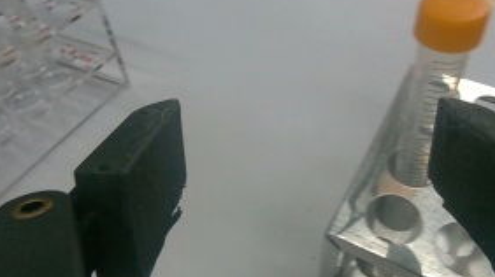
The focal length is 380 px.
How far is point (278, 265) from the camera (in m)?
0.190
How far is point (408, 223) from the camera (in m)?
0.124
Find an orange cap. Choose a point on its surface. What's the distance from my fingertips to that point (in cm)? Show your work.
Where the fingertips would meet: pixel (310, 150), depth ≈ 11.2 cm
Orange cap: pixel (455, 9), depth ≈ 11.3 cm
Ahead = object depth − fingertip depth = 11.3 − 11.2 = 0.1 cm
Right of the fingertips ≈ 4.3 cm
Down from the fingertips ≈ -4.2 cm
Straight-line distance = √(ahead² + right² + down²) = √(0.1² + 4.3² + (-4.2)²) = 6.0 cm
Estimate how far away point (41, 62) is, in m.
0.237
